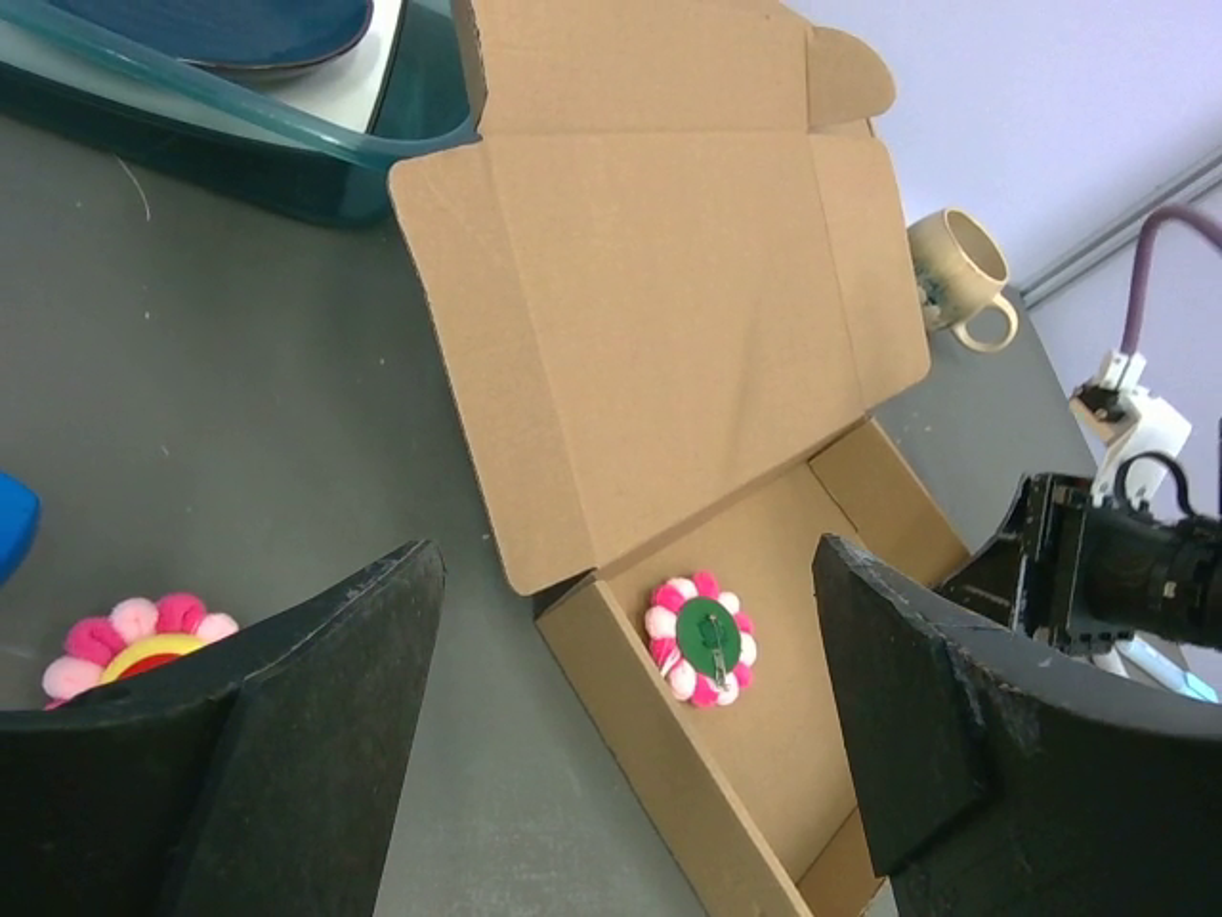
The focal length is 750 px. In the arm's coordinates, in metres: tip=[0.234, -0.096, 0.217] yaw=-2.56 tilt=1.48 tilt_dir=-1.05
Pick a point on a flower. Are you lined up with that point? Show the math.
Flower: at (697, 625)
Spot straight below the gripper: (362, 755)
Gap right in the image ≈ 0.156 m
Gap up in the image ≈ 0.081 m
Image right, in the arm's axes = (cos(yaw), sin(yaw)) = (cos(-2.56), sin(-2.56)) = (-0.836, -0.549)
Image up, in the arm's axes = (-sin(yaw), cos(yaw)) = (0.549, -0.836)
Move = gap right × image right + gap up × image up = 0.156 × (-0.836, -0.549) + 0.081 × (0.549, -0.836) = (-0.086, -0.153) m
New position = tip + move = (0.234, -0.096) + (-0.086, -0.153) = (0.148, -0.249) m
Length of the move = √((-0.086)² + (-0.153)²) = 0.176 m
Lined up (within 0.02 m)? 0.176 ≥ 0.02, so no
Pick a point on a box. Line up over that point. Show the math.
Box: at (663, 262)
Spot straight below the gripper: (362, 755)
Gap right in the image ≈ 0.067 m
Gap up in the image ≈ 0.205 m
Image right, in the arm's axes = (cos(yaw), sin(yaw)) = (cos(-2.56), sin(-2.56)) = (-0.836, -0.549)
Image up, in the arm's axes = (-sin(yaw), cos(yaw)) = (0.549, -0.836)
Move = gap right × image right + gap up × image up = 0.067 × (-0.836, -0.549) + 0.205 × (0.549, -0.836) = (0.057, -0.208) m
New position = tip + move = (0.234, -0.096) + (0.057, -0.208) = (0.291, -0.304) m
Length of the move = √(0.057² + (-0.208)²) = 0.216 m
Already lined up (within 0.02 m)? 0.216 ≥ 0.02, so no
